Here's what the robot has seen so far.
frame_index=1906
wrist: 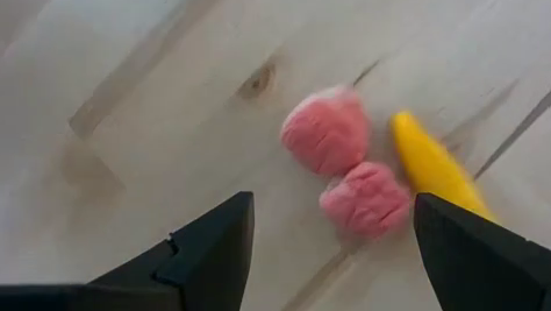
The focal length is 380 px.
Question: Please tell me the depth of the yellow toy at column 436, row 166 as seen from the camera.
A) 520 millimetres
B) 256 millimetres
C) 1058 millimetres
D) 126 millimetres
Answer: D) 126 millimetres

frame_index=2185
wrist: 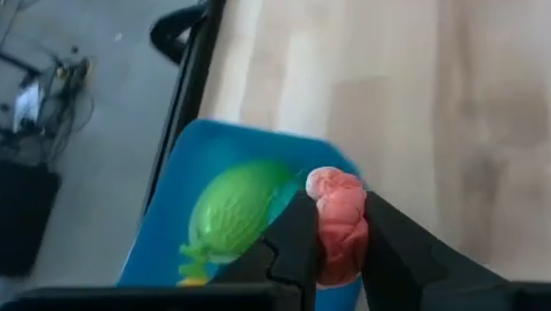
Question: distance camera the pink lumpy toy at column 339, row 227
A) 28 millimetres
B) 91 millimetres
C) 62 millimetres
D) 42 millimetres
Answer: B) 91 millimetres

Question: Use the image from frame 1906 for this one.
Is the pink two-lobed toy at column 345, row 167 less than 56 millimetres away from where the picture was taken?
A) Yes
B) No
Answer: B) No

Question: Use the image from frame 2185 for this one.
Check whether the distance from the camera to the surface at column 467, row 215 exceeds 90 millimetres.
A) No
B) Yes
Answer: B) Yes

